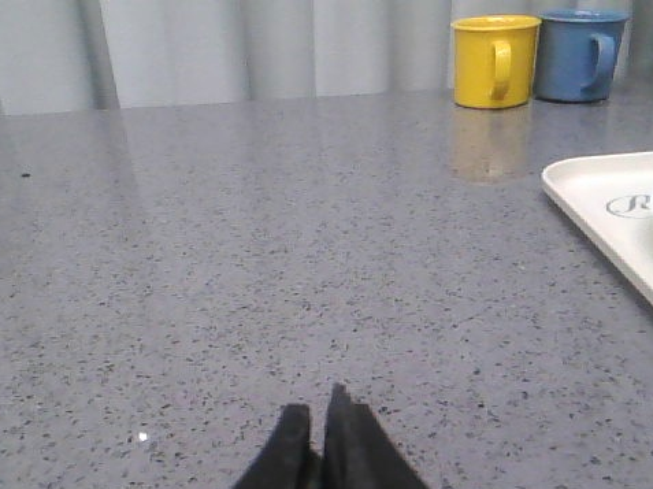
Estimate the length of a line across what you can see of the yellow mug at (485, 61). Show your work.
True span ≈ 6.6 cm
Opposite edges: (455, 61), (533, 61)
Span in pixels = 533 − 455 = 78 px
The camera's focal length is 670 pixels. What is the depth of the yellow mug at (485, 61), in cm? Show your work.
Distance from the camera = focal length × true span ÷ span in pixels = 670 × 6.6 ÷ 78 = 56.7 cm
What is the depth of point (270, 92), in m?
0.693
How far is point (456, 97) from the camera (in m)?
0.619
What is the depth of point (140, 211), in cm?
41.8
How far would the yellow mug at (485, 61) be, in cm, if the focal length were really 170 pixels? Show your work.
Distance from the camera = focal length × true span ÷ span in pixels = 170 × 6.6 ÷ 78 = 14.4 cm
